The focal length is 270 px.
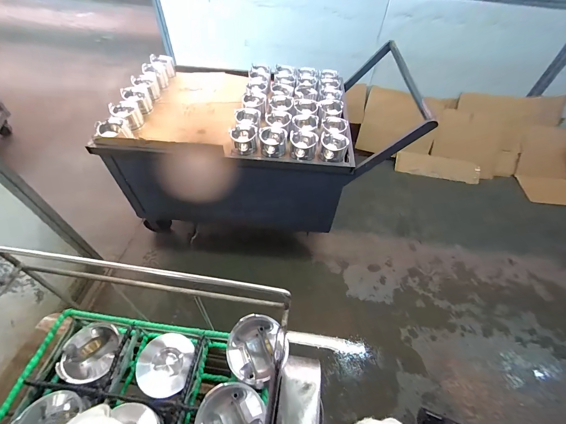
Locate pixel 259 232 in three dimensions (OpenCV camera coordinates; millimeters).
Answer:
(-129, 117, 1501)

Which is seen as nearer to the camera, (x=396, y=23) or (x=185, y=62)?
(x=396, y=23)

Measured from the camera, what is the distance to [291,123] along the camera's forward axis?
1153 mm

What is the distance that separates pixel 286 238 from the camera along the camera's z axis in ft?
4.877

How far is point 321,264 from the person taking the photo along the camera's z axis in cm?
148.6

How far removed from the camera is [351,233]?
5.232ft

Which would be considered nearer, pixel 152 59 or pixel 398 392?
pixel 398 392

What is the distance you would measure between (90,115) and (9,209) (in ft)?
5.025

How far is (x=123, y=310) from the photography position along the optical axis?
1346 millimetres

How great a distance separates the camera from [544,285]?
4.931ft

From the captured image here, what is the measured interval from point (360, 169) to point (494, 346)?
44.51 inches

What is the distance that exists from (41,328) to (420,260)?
1.682 metres

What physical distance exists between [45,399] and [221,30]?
2.168 m

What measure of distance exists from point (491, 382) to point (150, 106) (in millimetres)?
2023

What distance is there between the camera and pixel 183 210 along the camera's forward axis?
57.43 inches

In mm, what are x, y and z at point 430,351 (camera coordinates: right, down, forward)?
(710, 669, 1290)

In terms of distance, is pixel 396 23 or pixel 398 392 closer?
pixel 398 392

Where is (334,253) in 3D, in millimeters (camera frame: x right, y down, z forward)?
(301, 244, 1559)

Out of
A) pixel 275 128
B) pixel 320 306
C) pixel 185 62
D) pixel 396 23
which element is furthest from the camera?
pixel 185 62

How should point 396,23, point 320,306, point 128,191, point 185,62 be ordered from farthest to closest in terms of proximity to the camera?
point 185,62
point 396,23
point 320,306
point 128,191

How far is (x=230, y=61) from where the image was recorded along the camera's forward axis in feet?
6.754

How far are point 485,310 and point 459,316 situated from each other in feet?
0.725

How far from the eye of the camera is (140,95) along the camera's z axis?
126.1cm
